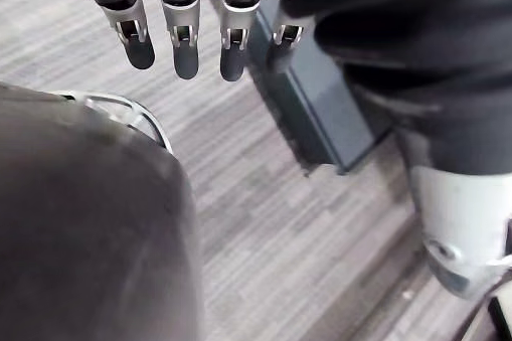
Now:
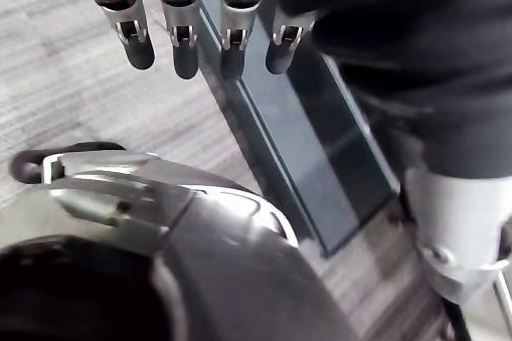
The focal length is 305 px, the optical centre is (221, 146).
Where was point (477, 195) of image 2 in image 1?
on the gripper
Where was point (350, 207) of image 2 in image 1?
[365, 123]
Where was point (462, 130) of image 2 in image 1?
on the gripper
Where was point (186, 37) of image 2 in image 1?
on the gripper
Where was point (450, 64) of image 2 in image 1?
on the gripper
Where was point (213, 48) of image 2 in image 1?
out of view
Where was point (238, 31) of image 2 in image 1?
on the gripper
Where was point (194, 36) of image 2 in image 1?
on the gripper
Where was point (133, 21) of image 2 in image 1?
on the gripper
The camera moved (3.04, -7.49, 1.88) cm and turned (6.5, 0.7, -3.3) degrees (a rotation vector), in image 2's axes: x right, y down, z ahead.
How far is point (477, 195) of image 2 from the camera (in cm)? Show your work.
In image 1: it moves with the camera, so can't triangulate
Depth by eye ≈ 8.3 cm
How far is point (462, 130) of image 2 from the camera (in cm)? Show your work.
In image 1: it moves with the camera, so can't triangulate
Depth by eye ≈ 7.1 cm
